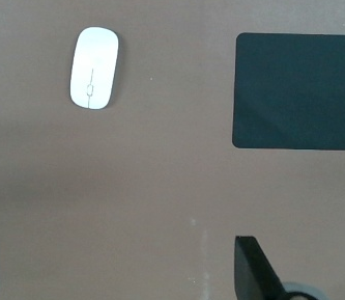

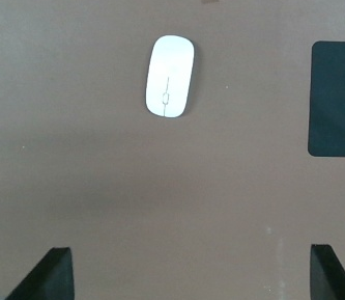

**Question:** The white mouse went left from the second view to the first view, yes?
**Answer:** yes

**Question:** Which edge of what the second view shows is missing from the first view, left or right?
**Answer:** left

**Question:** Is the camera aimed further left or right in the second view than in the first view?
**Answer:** left

